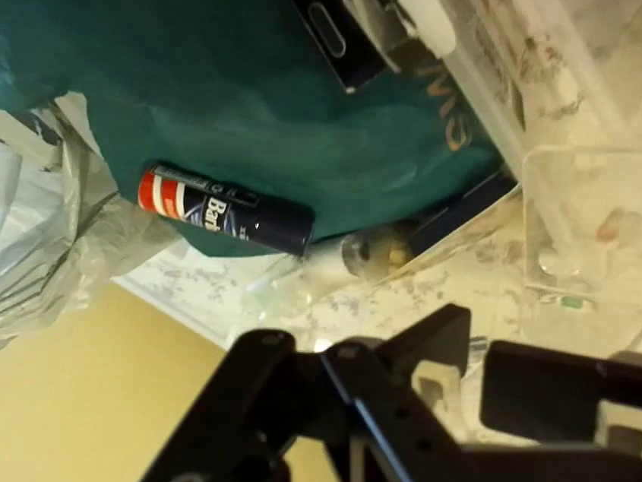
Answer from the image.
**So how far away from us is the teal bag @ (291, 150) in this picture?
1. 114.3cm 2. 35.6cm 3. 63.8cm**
2.

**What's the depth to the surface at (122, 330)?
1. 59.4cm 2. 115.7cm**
2.

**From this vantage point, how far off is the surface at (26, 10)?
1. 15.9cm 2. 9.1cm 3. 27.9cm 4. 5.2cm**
3.

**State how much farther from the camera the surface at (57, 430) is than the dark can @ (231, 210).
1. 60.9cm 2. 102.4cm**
1.

